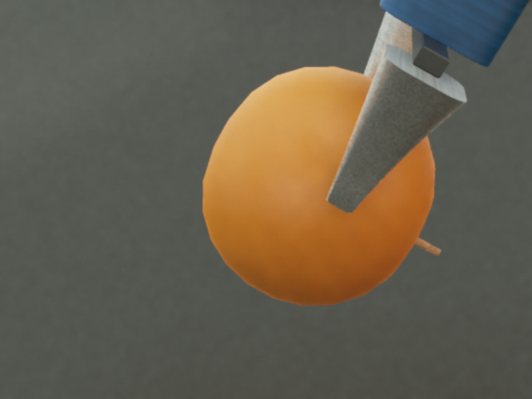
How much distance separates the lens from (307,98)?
0.329 metres

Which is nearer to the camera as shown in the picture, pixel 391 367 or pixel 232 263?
pixel 232 263

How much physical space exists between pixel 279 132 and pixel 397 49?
49 millimetres

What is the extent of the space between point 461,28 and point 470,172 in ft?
1.382

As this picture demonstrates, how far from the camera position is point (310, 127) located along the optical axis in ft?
1.058

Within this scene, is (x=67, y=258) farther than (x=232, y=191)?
Yes

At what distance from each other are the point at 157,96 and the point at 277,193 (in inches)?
24.52

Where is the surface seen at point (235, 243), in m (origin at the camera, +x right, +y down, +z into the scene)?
(-0.010, 0.014, 0.335)

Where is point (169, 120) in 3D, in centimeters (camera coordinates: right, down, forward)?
(-7.8, -6.4, 85.0)

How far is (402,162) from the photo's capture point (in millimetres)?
328

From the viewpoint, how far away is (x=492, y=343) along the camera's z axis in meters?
0.479

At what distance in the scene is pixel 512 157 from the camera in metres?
0.743

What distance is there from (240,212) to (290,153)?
0.025 meters

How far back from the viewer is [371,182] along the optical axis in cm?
30.6

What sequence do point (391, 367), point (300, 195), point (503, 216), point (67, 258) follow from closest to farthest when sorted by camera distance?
point (300, 195), point (391, 367), point (67, 258), point (503, 216)

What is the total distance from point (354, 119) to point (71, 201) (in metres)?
0.379

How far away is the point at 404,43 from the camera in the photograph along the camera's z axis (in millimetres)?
381

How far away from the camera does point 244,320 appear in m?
0.506

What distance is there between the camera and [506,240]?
23.49 inches

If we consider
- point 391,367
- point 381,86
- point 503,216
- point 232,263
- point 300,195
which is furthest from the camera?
point 503,216

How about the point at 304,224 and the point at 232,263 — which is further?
the point at 232,263

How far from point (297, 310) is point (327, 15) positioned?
2.762 feet

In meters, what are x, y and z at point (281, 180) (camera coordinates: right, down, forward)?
(0.005, -0.006, 0.320)
